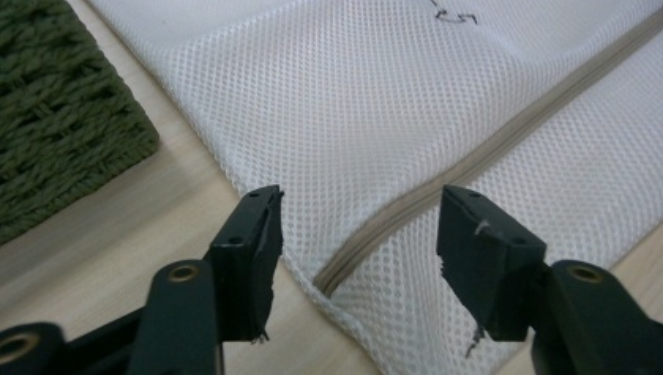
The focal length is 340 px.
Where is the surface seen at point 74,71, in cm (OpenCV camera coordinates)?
(-10.1, -4.6, 13.4)

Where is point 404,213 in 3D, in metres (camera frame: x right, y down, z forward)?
(0.035, 0.012, 0.163)

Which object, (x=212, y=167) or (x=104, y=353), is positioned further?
(x=212, y=167)

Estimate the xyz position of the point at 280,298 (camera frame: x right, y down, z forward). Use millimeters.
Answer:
(-22, 47, 144)

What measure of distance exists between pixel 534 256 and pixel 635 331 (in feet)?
0.064

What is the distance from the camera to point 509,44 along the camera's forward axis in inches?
8.85

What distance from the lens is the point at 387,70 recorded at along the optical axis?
0.210m

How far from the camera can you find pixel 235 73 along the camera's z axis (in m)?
0.207

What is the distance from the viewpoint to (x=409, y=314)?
14.1cm

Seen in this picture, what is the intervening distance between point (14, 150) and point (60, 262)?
0.168 feet

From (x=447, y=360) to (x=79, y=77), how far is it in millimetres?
183

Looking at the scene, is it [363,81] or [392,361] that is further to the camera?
[363,81]

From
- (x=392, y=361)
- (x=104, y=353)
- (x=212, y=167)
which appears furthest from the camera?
(x=212, y=167)

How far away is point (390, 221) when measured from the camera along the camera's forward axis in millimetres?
161

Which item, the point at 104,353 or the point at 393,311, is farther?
the point at 393,311

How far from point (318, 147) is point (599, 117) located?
6.43 inches

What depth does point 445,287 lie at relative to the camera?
14.7 centimetres

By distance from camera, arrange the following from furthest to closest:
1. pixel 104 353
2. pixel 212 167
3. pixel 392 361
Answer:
1. pixel 212 167
2. pixel 392 361
3. pixel 104 353

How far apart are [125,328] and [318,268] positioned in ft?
0.304

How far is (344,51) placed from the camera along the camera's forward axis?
0.218m

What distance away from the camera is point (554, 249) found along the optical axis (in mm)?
157

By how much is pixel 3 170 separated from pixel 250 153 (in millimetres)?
99

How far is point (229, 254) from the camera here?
0.072 m
